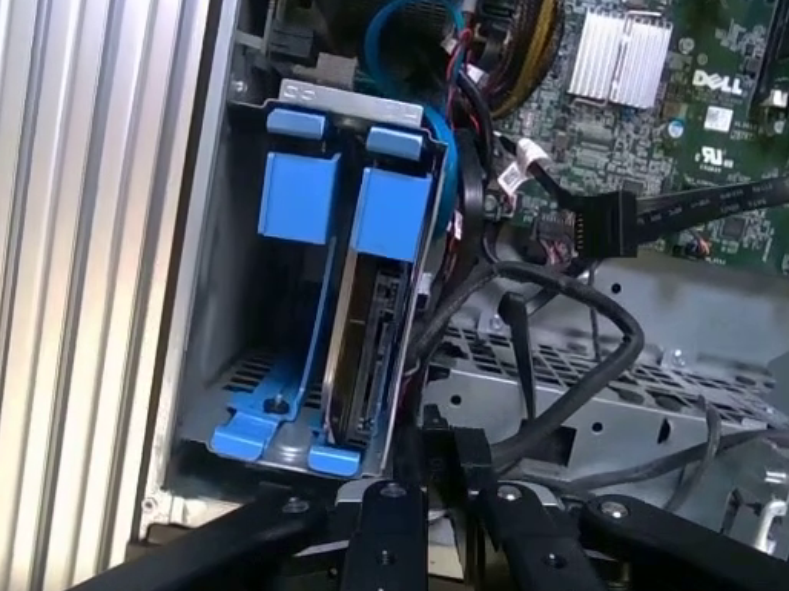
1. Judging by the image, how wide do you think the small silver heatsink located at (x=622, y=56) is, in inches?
about 1.7 inches
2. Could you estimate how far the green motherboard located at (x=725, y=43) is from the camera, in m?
about 0.306 meters
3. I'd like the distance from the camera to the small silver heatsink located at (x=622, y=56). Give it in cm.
about 30.2 centimeters
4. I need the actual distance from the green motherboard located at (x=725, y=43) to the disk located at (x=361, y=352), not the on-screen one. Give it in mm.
about 254 millimeters
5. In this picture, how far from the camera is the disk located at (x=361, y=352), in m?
about 0.198 meters
